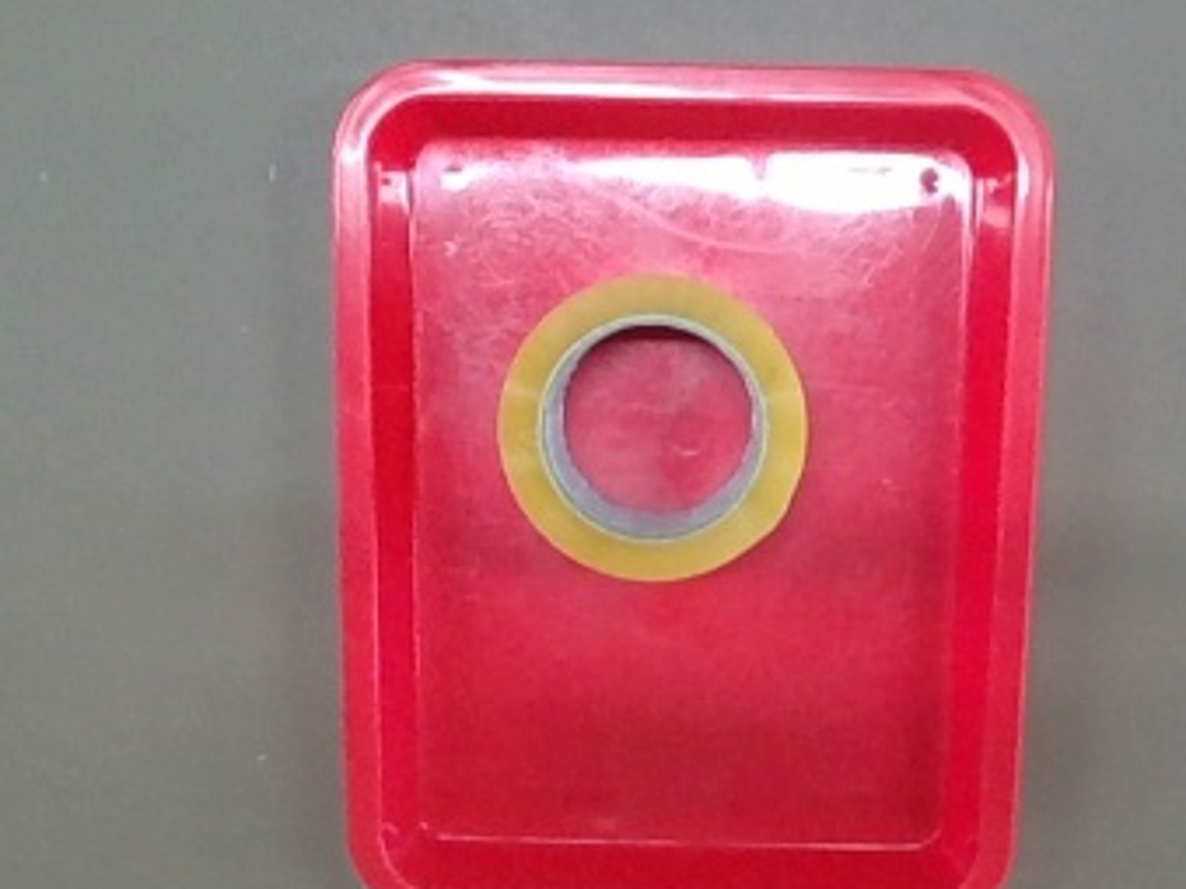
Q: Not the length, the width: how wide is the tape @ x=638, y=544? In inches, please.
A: ~4.4 inches
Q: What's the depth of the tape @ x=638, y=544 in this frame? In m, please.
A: ~0.493 meters
